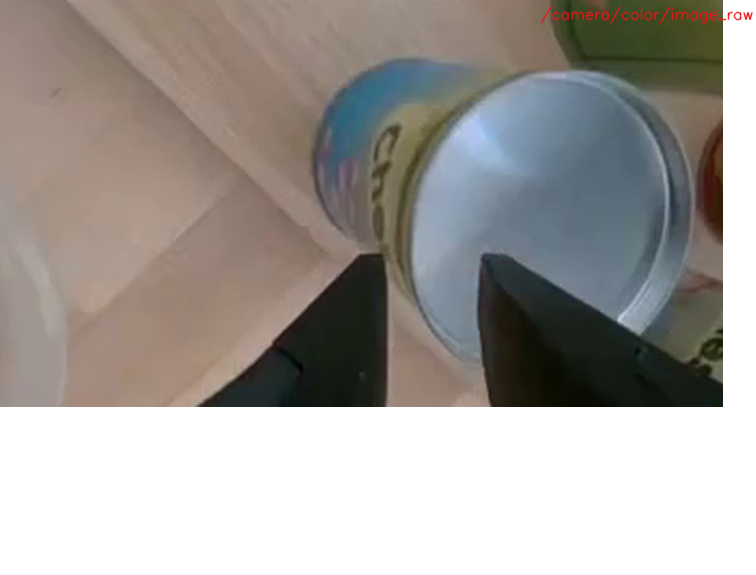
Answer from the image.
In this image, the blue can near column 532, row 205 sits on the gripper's right.
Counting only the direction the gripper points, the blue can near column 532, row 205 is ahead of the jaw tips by 4.3 cm.
